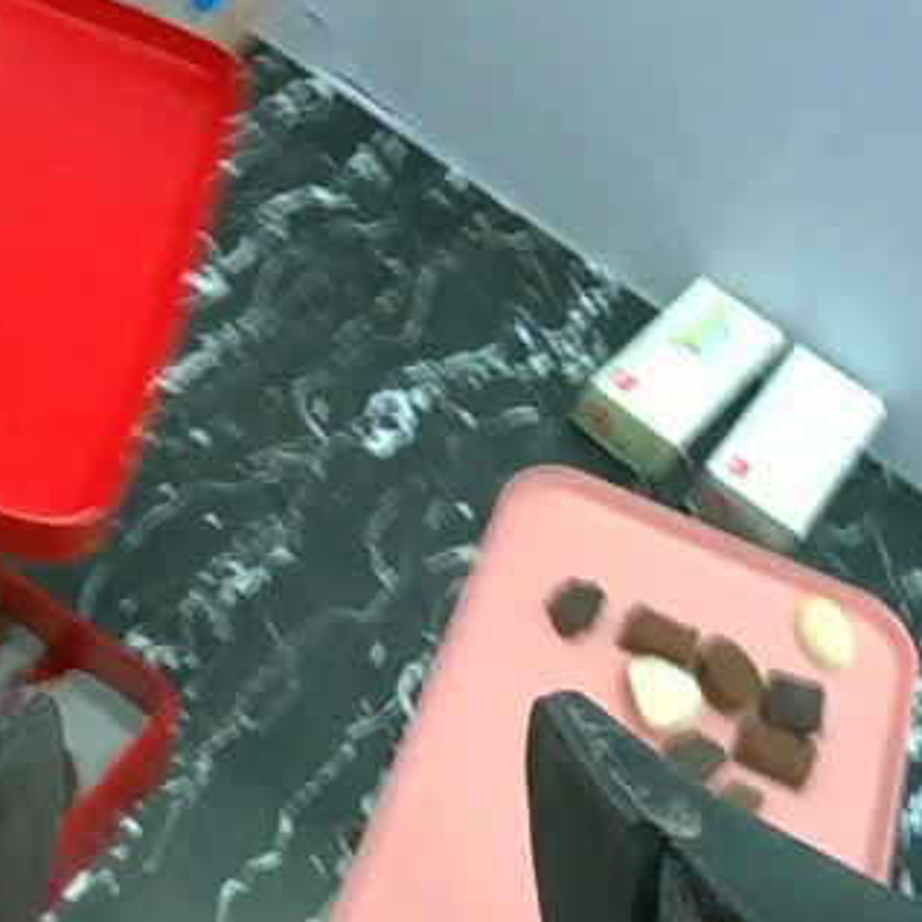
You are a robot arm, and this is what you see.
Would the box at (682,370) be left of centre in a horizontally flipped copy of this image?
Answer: Yes.
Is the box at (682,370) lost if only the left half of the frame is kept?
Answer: Yes.
